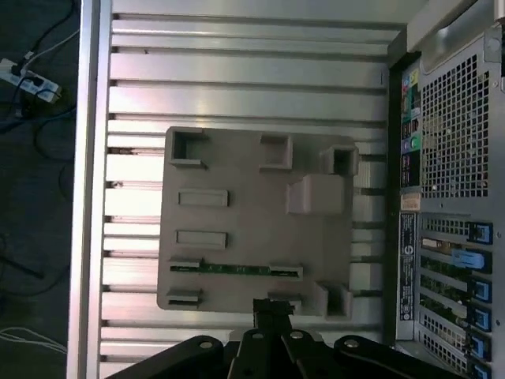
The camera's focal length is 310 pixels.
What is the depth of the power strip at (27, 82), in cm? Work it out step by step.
Real size ≈ 7.3 cm
Edges: (24, 90), (33, 72)
Apparent size = √((33 − 24)² + (90 − 72)²) = 20 px
Distance from the camera = focal length × real size ÷ apparent size = 310 × 7.3 ÷ 20 = 113.2 cm
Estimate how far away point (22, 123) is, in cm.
115.0
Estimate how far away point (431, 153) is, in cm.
29.3
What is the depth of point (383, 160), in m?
0.36
